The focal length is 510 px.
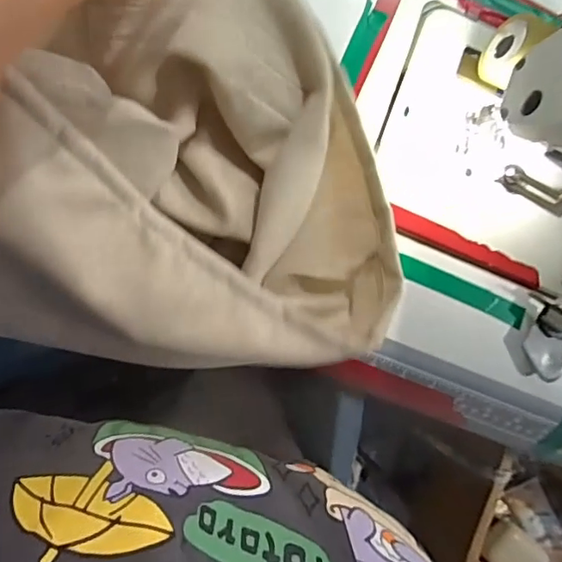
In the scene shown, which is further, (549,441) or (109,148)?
(549,441)

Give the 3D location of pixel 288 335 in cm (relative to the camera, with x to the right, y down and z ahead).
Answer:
(0.2, 2.9, 31.4)

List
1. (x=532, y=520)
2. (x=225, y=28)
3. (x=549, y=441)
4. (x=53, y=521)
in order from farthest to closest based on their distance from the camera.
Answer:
(x=532, y=520)
(x=549, y=441)
(x=225, y=28)
(x=53, y=521)

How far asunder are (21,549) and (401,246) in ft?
1.033

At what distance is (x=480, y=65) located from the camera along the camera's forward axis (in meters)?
0.385

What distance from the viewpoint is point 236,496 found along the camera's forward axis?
0.783 feet

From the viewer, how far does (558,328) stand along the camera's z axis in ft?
1.415

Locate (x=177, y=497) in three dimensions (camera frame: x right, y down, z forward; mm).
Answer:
(-43, 83, 217)

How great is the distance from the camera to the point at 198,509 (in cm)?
22.1

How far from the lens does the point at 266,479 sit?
0.835 ft

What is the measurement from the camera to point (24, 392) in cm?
41.2

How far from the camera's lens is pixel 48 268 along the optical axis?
26.6 cm

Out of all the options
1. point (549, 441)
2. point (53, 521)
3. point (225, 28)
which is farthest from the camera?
point (549, 441)

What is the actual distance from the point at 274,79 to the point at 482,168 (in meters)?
0.191

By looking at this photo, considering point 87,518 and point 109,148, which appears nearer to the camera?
point 87,518

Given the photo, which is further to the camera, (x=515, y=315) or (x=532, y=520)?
(x=532, y=520)

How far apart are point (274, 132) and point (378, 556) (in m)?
0.225

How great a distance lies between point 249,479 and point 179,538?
48mm

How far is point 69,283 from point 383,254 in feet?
0.666

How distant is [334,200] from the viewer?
14.67 inches

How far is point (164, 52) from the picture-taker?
0.922ft

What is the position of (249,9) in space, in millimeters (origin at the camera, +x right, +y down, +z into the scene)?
(-19, -168, 291)

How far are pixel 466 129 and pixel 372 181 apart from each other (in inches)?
4.12
